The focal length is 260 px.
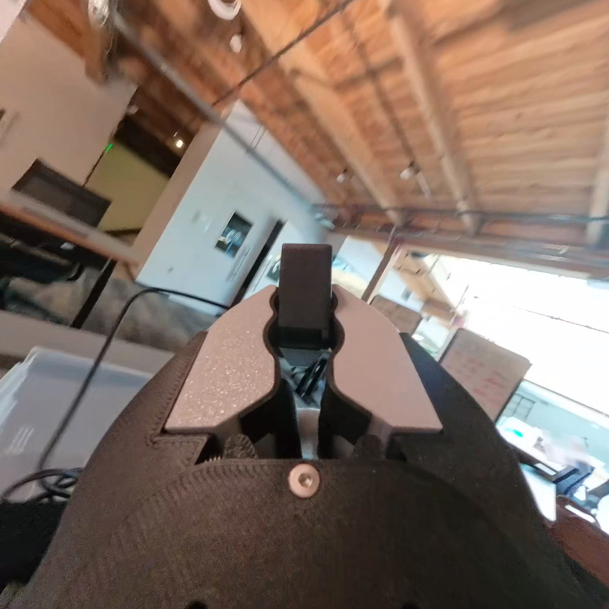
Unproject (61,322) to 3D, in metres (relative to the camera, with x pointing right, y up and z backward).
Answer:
(-1.733, -0.130, -1.823)

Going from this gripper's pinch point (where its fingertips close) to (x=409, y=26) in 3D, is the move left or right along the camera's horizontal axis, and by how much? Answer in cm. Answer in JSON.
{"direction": "right", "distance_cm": 79.7}

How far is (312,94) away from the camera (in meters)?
2.908

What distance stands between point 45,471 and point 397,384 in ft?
1.115

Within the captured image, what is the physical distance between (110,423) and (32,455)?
64 mm

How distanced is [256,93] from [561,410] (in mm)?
6951

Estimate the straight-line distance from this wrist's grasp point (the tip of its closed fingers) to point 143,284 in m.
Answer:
4.898

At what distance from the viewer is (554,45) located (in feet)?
5.870

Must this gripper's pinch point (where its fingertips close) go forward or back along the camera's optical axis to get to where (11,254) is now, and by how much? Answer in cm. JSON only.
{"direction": "forward", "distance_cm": 116.2}

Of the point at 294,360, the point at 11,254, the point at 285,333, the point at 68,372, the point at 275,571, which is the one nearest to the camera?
the point at 275,571

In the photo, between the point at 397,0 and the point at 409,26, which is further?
the point at 409,26

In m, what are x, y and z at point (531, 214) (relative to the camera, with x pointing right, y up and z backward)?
(2.476, 0.979, -2.792)

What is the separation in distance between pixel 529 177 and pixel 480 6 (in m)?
1.732

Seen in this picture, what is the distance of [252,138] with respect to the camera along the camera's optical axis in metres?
4.409

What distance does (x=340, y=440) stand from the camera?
0.097 meters

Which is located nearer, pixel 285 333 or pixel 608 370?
pixel 285 333

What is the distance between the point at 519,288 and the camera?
14.728 ft

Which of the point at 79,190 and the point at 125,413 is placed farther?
the point at 79,190

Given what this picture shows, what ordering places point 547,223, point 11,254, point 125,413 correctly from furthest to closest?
1. point 547,223
2. point 11,254
3. point 125,413

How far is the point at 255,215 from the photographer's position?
4.913 meters

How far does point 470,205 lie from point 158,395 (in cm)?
426.7

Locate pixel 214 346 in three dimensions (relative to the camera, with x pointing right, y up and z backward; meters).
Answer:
(-0.031, -0.014, -0.087)

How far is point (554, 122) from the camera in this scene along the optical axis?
7.222ft

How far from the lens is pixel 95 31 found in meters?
3.434

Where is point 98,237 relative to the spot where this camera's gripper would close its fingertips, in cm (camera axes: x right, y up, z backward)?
(-127.6, 40.5, -143.5)

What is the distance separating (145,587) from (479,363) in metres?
1.155

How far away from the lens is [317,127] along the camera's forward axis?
379.4 centimetres
